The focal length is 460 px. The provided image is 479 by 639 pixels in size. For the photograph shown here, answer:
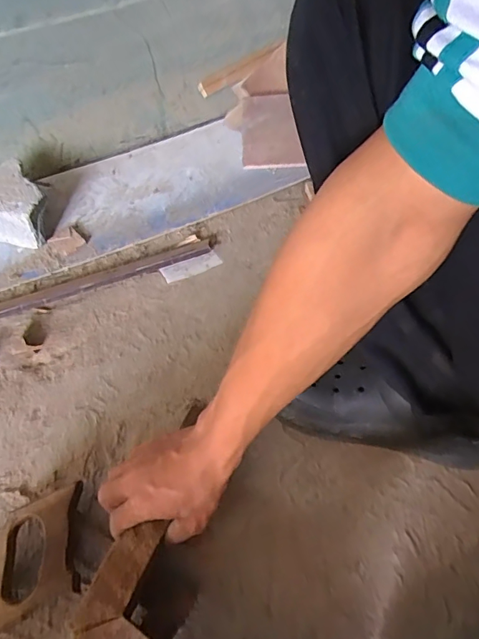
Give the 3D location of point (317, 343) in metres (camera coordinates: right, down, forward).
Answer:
(0.050, 0.015, 0.297)

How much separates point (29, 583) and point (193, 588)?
0.557 ft

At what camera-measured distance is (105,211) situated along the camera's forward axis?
29.61 inches

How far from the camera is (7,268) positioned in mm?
682

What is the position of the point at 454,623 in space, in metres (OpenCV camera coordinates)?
(0.204, 0.288, 0.456)

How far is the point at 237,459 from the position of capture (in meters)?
0.391

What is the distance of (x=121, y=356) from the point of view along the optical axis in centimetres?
61.0

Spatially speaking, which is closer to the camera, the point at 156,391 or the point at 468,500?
the point at 468,500

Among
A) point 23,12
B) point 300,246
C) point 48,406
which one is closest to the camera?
point 300,246

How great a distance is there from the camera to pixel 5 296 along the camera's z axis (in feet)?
2.158

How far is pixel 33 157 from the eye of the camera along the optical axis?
77.4 centimetres

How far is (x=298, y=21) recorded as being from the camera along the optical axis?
0.279 metres

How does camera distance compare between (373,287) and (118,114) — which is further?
(118,114)

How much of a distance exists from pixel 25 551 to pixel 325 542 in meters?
0.315

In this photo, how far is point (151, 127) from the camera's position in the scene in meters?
0.835

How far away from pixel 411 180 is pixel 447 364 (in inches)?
9.04

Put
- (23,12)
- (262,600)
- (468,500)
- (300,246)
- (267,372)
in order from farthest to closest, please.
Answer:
(23,12) > (468,500) > (262,600) > (267,372) > (300,246)

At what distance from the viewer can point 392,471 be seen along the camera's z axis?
528mm

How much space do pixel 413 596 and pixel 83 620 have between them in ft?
1.020

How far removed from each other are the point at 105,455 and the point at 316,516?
249mm

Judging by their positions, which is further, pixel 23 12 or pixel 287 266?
pixel 23 12

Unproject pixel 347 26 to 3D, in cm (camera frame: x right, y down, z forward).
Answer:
(5.9, -15.9, 24.4)

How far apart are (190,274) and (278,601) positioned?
0.425 metres
